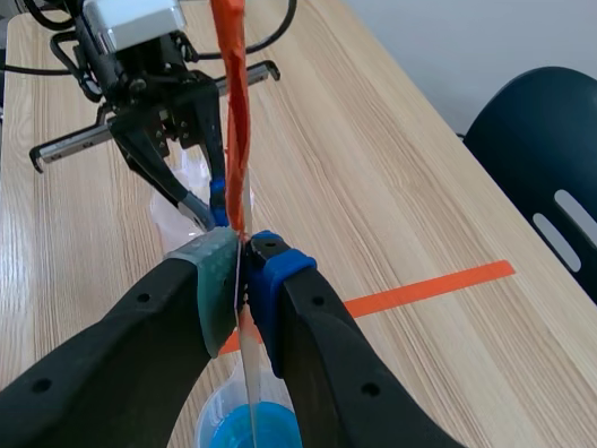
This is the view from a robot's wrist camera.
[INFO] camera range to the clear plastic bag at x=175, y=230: 40.4 centimeters
